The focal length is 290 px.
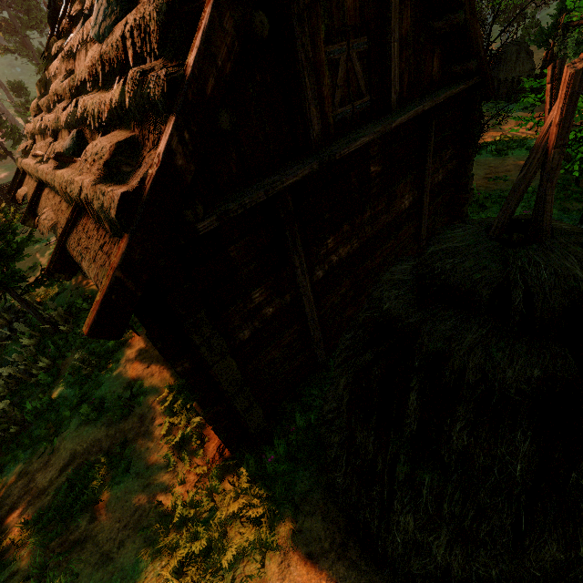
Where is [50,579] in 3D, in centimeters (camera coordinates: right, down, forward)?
(-306, 366, 370)

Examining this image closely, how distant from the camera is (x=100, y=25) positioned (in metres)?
3.84

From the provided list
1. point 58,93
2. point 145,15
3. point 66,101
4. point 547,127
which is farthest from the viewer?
point 58,93

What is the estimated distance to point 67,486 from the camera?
16.1 ft

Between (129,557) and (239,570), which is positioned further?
(129,557)

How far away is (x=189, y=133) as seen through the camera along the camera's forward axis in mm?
2559

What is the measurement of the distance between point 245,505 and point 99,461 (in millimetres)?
3212

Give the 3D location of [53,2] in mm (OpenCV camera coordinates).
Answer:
(-7342, -8914, 8984)

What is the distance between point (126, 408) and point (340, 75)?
23.1ft

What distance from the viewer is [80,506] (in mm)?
4473

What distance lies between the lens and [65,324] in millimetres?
9633

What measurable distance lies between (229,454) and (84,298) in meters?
9.00

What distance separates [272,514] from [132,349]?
563 centimetres

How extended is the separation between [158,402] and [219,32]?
20.0 feet

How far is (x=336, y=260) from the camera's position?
16.7 ft

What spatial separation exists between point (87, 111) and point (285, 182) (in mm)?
2954

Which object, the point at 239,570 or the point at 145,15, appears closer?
the point at 145,15

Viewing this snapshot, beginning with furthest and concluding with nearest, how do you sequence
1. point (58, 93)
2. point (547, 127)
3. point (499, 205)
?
point (499, 205)
point (58, 93)
point (547, 127)

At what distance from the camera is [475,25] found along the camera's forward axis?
17.4ft

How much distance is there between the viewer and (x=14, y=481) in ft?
19.0

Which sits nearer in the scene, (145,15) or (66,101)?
(145,15)

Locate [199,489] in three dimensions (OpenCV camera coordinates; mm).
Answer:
(-1368, 2960, 4355)

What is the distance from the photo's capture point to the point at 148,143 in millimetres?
2826
